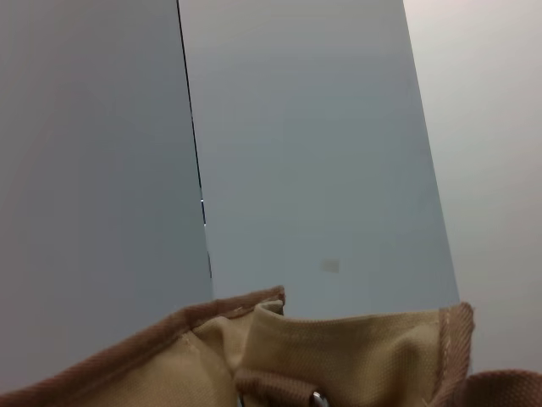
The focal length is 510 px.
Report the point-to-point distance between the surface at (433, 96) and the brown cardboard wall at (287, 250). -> I can't see the brown cardboard wall here.
Point to a grey panelled wall. -> (296, 170)
